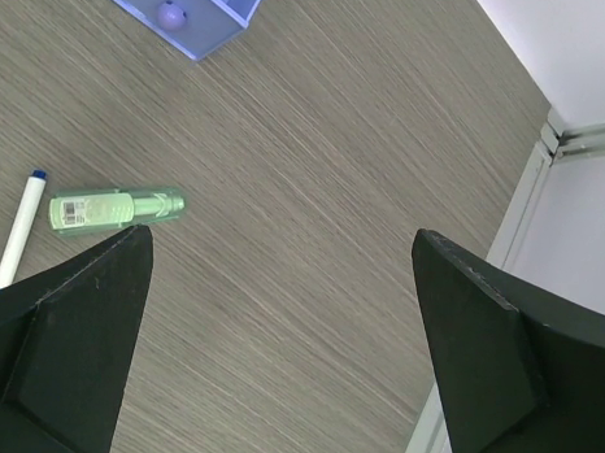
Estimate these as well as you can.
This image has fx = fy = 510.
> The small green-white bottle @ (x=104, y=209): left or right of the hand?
left
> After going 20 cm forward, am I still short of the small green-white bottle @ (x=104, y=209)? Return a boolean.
false
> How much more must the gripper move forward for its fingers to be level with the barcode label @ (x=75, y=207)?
~10.0 cm
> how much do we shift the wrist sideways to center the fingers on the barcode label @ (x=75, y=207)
left: 12.7 cm
